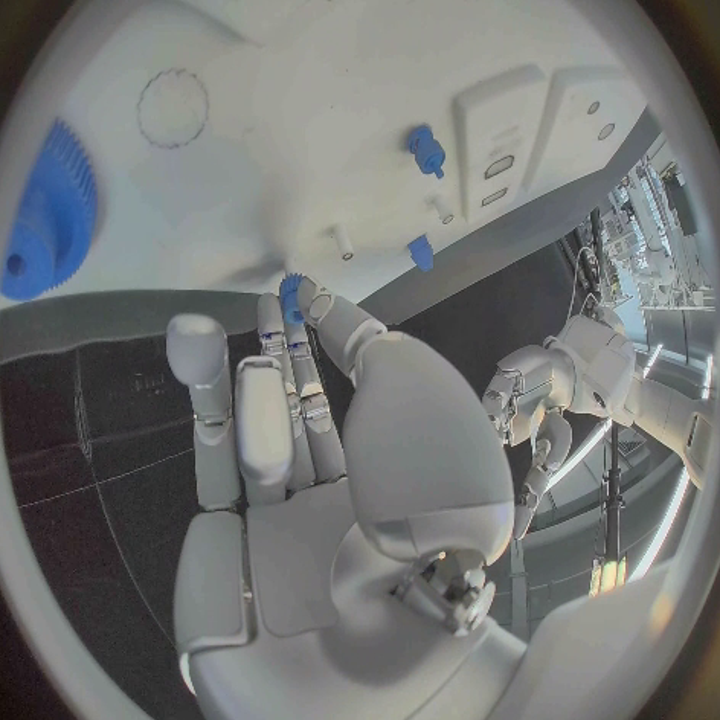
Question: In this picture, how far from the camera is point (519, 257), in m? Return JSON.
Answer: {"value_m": 0.429}

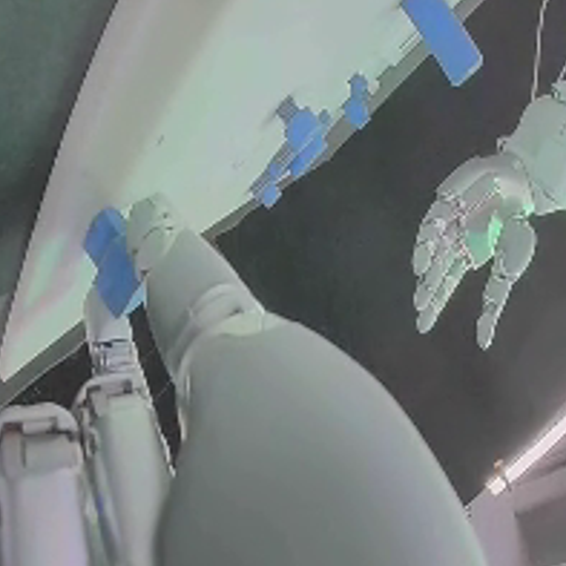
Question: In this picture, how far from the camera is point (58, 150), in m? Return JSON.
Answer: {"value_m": 0.088}

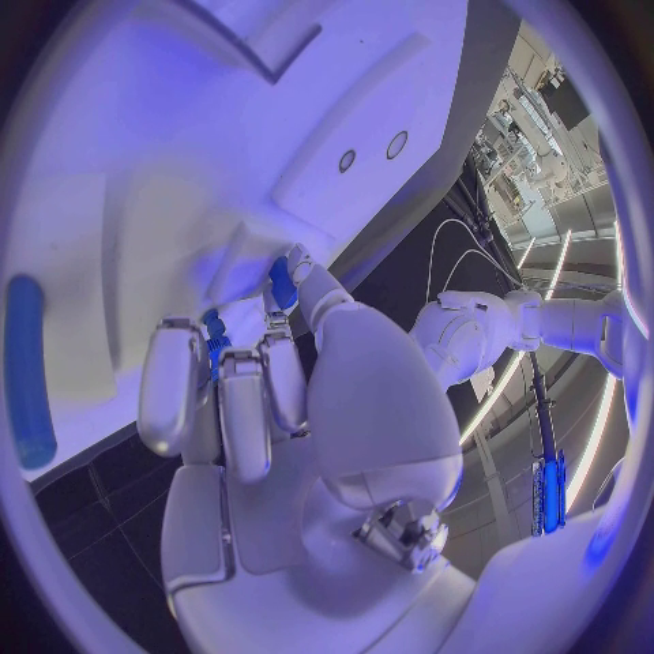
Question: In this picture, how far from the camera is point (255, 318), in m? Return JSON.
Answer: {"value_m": 0.204}

